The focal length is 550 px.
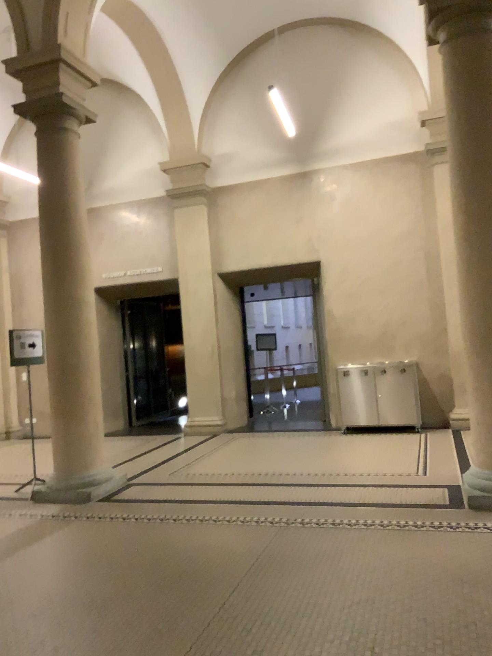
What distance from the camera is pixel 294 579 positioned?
332 cm

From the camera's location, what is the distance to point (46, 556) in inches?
159

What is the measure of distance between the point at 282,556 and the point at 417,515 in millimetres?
1271

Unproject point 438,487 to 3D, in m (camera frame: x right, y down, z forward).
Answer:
(1.69, 1.45, 4.79)

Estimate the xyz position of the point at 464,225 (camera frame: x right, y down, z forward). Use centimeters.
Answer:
(187, -81, 467)

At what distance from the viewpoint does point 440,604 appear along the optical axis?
9.57ft

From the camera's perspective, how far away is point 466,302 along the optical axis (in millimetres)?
4812

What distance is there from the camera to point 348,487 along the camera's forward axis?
4.98 m

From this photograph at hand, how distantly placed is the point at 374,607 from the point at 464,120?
3.82 m

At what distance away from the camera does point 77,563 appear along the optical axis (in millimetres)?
3854

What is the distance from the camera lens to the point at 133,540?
423 cm

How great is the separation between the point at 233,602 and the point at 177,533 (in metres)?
1.32

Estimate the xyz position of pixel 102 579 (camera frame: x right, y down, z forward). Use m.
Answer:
(-0.92, 1.68, 3.56)

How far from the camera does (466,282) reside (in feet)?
15.6

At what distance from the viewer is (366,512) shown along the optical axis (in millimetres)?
4434
